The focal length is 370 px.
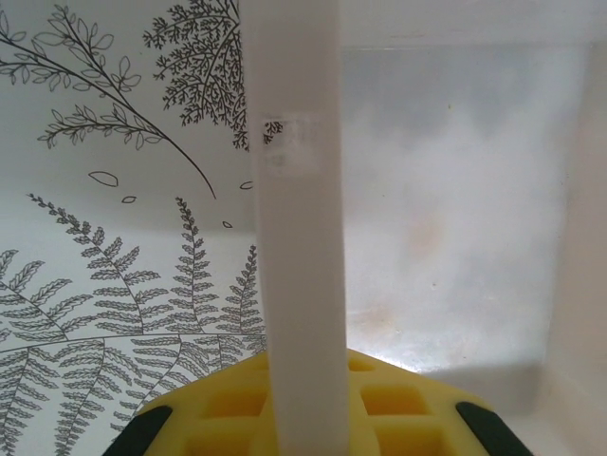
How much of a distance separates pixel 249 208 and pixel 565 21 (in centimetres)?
11.8

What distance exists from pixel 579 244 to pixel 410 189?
0.07 m

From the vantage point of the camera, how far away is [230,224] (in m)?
0.12

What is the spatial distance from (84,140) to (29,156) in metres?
0.02

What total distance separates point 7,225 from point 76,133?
0.120 feet

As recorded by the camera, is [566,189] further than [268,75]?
Yes

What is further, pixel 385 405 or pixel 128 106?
pixel 128 106

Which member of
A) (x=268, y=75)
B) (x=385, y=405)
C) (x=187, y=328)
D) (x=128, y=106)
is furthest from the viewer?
(x=187, y=328)

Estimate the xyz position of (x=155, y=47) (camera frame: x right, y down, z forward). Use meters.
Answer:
(-0.044, -0.052, 0.105)

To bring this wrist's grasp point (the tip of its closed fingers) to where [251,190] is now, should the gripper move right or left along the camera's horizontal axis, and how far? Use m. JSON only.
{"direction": "left", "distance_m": 0.019}

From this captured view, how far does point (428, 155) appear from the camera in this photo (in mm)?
122

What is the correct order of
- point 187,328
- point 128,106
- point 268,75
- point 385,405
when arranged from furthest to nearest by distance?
point 187,328
point 128,106
point 385,405
point 268,75

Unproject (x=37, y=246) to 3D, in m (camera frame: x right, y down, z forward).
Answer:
(-0.085, 0.006, 0.115)

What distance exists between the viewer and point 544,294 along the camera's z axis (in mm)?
142

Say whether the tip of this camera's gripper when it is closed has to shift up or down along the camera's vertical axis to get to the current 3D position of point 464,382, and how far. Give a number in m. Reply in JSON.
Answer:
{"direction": "down", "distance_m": 0.028}

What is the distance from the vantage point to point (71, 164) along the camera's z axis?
0.362 ft

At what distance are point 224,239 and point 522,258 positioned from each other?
4.28 inches

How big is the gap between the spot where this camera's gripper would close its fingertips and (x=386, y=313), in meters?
0.05

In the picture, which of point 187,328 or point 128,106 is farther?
point 187,328

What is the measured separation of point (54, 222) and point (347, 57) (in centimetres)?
10.4

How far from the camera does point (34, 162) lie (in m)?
0.11

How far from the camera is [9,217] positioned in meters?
0.11

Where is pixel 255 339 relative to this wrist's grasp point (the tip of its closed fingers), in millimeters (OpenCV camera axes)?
(-20, 6, 39)

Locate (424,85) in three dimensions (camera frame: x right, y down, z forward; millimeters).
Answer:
(38, -46, 117)

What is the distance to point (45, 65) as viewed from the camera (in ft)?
0.34

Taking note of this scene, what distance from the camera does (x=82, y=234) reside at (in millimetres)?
116

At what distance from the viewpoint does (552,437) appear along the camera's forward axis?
154 mm
